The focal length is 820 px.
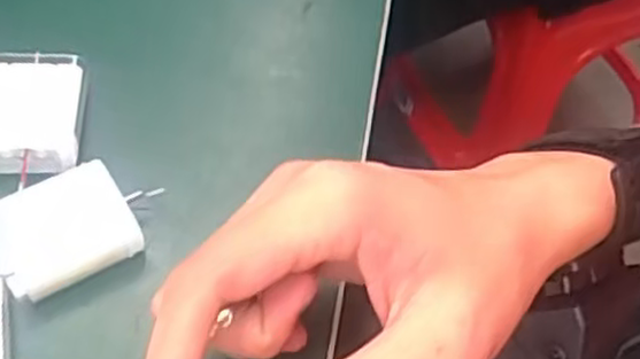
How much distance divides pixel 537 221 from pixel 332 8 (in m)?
0.192

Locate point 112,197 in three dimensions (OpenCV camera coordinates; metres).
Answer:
(-0.081, 0.007, 0.322)

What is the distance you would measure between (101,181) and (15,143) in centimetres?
3.9

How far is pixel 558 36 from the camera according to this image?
94.3cm

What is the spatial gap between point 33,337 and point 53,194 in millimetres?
56

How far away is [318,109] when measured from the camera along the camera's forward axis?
375 mm

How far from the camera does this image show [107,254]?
1.028ft

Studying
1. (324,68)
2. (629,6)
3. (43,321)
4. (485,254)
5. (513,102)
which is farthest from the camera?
(513,102)

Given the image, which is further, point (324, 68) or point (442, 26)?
point (442, 26)

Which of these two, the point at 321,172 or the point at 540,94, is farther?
the point at 540,94

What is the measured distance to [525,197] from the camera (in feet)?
0.897

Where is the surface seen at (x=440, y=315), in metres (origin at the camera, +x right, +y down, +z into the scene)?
(0.034, 0.039, 0.233)

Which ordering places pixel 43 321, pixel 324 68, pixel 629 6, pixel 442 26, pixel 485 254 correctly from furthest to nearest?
pixel 629 6, pixel 442 26, pixel 324 68, pixel 43 321, pixel 485 254

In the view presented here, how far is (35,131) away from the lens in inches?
13.07

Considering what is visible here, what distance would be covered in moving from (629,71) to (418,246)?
1.092 meters

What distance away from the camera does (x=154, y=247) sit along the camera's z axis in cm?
32.5

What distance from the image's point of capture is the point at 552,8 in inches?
34.15

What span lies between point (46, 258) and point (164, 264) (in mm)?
44

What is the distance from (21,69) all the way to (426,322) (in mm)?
216

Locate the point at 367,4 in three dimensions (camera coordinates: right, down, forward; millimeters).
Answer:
(25, -93, 428)

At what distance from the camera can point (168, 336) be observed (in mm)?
220

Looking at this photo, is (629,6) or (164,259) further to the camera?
(629,6)

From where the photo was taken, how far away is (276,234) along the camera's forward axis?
224mm
